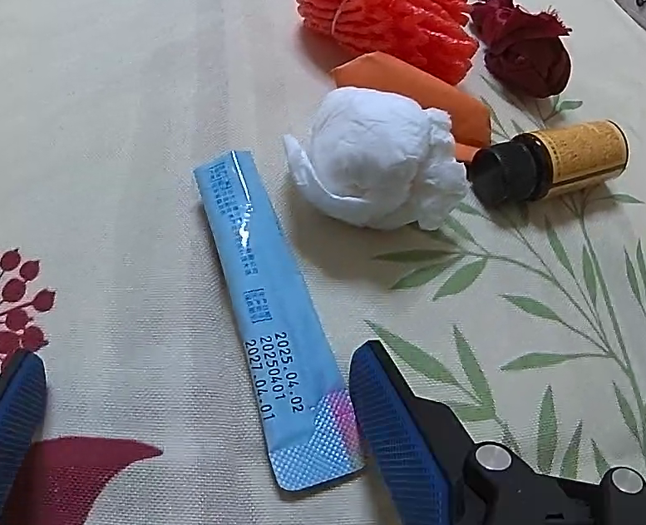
Next: depth of the point at <441, 89> minus depth of the point at <34, 220>. Use metres. Roughly is fine. -> about 0.04 m
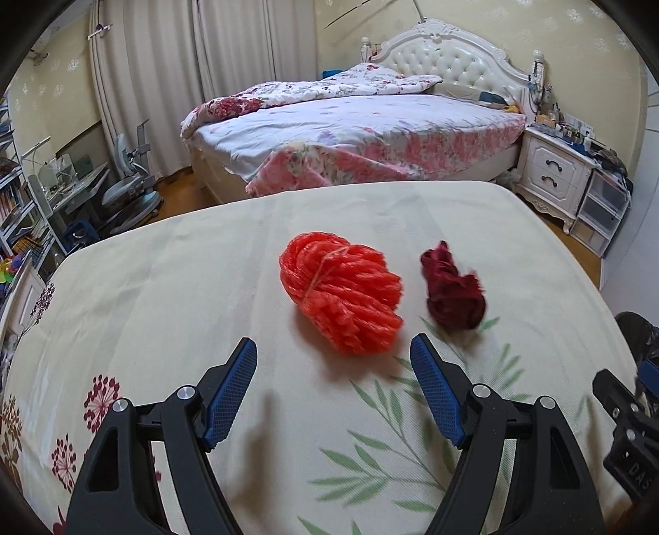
Next: depth of the point at <211, 88> minus depth of the point at <496, 312>. Use metres. Roughly is fine. -> about 1.58 m
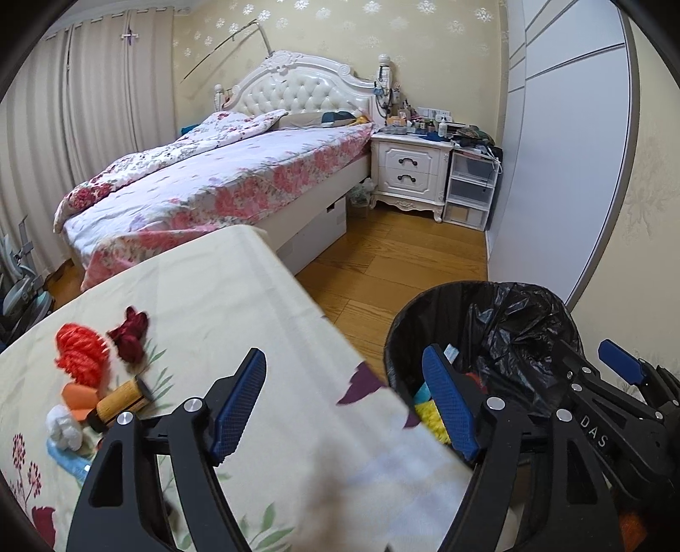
Next: depth of the point at <303, 219> minus depth of the point at <249, 344>. Use metres. Roughly is fine. -> about 0.92 m
